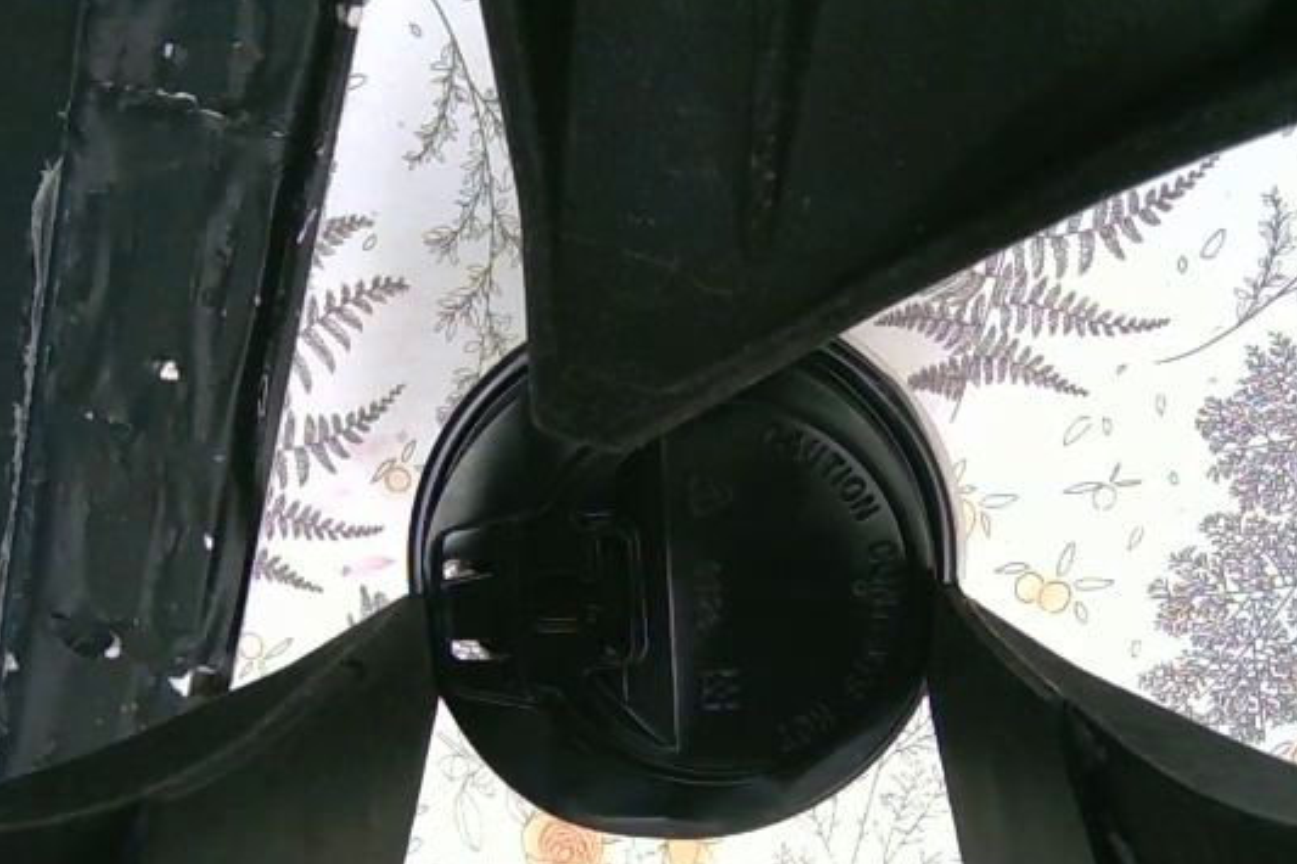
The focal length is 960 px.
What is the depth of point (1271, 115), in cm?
6.2
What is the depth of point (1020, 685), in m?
0.106
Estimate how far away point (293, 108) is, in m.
0.268
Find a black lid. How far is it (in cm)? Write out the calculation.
Location: (685, 621)
Opposite edges: (428, 599), (934, 587)
Size in the image = sqrt((934 - 428)^2 + (599 - 587)^2) = 506 px
Physical size ≈ 7.6 cm
Depth = focal length * physical size / size in the image = 960 * 7.6 / 506 = 14.4 cm
